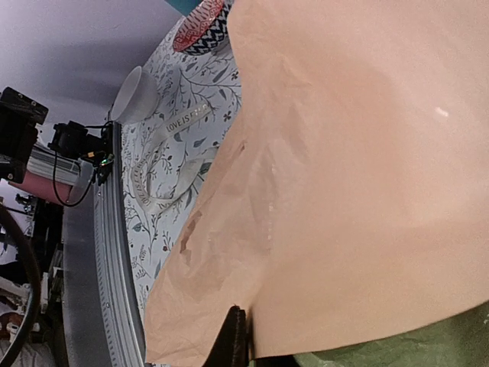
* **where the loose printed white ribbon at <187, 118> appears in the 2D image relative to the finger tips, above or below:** Above
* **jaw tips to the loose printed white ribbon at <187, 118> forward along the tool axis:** 30 centimeters
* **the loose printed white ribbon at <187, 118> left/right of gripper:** Left
